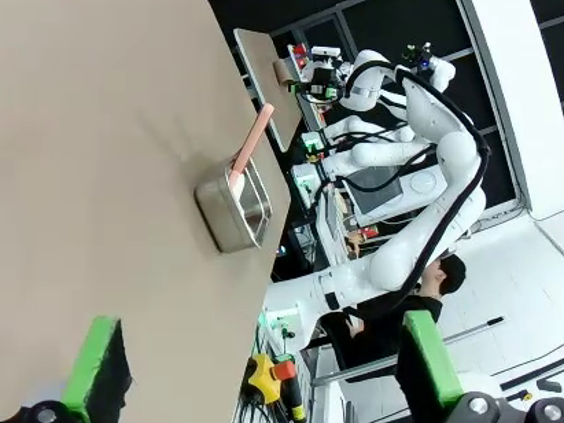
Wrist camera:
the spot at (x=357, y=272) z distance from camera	1.2 m.
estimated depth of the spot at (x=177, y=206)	0.6 m.
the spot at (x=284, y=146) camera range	2.2 m.
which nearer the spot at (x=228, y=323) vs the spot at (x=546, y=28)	The spot at (x=228, y=323).
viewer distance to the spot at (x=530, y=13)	3.6 m.
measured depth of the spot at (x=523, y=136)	3.9 m.
